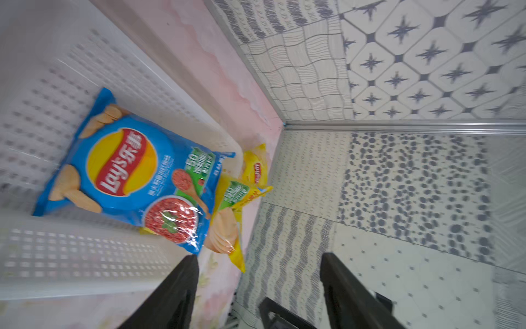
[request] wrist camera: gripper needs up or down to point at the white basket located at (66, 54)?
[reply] Up.
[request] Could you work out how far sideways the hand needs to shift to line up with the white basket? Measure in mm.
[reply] 240 millimetres to the left.
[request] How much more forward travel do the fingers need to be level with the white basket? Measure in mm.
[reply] 198 millimetres.
